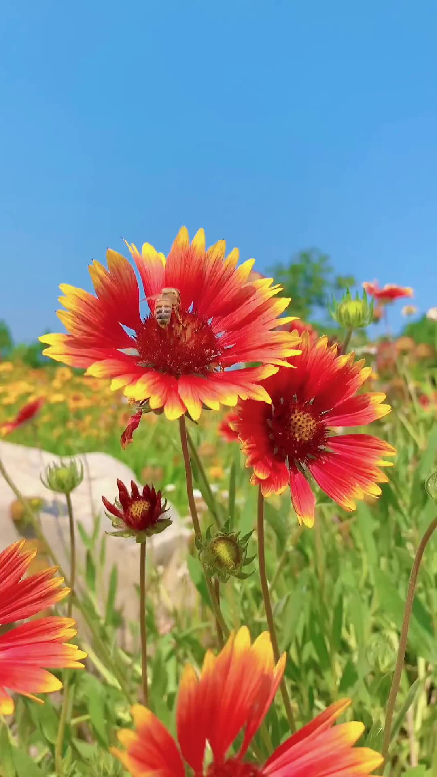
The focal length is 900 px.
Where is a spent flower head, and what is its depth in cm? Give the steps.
Position in the image: (137, 512)
Endpoints: (103, 504), (171, 521)
Span in pixels = √((171 − 103)² + (521 − 504)²) = 70 px
True span ≈ 2.0 cm
Depth = focal length × true span ÷ span in pixels = 900 × 2.0 ÷ 70 = 25.7 cm
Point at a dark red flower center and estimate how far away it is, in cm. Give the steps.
Position in the image: (179, 345)
Endpoints: (136, 340), (221, 349)
Span in pixels = √((221 − 136)² + (349 − 340)²) = 85 px
True span ≈ 2.6 cm
Depth = focal length × true span ÷ span in pixels = 900 × 2.6 ÷ 85 = 27.5 cm
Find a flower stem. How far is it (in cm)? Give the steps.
Position in the image: (268, 603)
Endpoints: (259, 489), (291, 731)
Span in pixels = √((291 − 259)² + (731 − 489)²) = 244 px
True span ≈ 6.3 cm
Depth = focal length × true span ÷ span in pixels = 900 × 6.3 ÷ 244 = 23.2 cm
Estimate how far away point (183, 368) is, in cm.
26.2
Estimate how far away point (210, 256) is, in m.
0.276
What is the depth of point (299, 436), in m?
0.261
